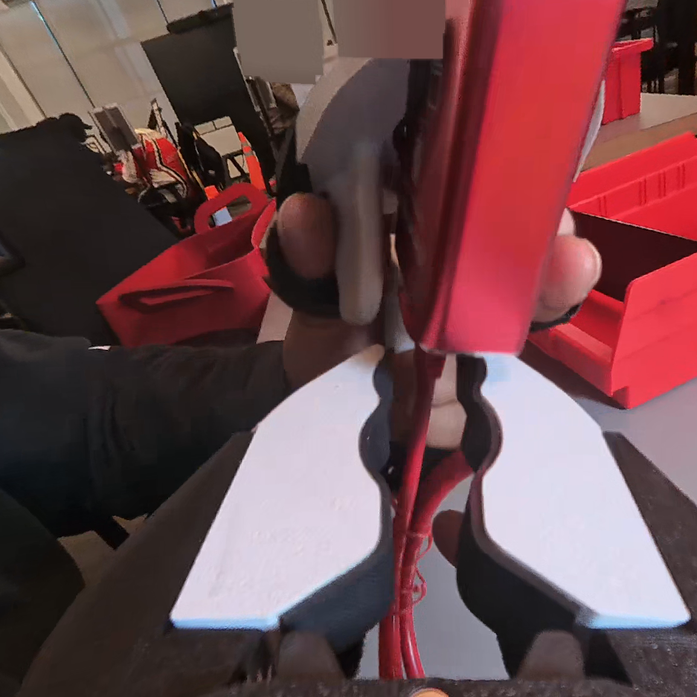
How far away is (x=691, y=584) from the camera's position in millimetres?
57

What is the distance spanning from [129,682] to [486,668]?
20.3 centimetres

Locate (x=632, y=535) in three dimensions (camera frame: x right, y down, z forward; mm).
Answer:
(43, 29, 65)

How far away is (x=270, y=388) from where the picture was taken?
0.284m

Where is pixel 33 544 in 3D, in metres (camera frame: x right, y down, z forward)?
(-0.169, 0.112, 0.300)

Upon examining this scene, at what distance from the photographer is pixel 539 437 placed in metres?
0.087

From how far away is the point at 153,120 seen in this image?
16.187 ft

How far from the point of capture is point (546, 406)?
3.75 inches

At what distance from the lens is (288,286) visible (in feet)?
0.518

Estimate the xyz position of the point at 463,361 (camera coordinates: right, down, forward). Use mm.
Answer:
(30, 4, 119)

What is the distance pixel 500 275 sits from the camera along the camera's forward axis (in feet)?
0.286

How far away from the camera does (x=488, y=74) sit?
7.1cm

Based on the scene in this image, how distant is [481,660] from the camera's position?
8.22 inches
